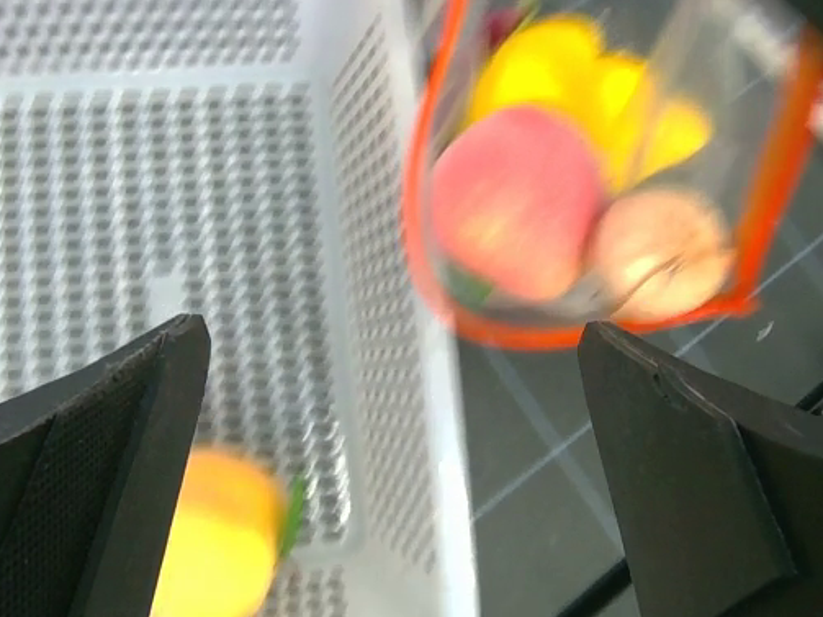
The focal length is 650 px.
lateral offset of the peach at (512, 202) from the gripper fingers, in cm? Tell me briefly. That's 4.2 cm to the right.
Figure out the distance from the fingertips to the zipper at (414, 195). I need it in cm. Tell me briefly. Distance is 8.8 cm.
What's the approach distance from the fingertips to the peach at (512, 202), in cm? Tell me briefly. Roughly 8.2 cm.
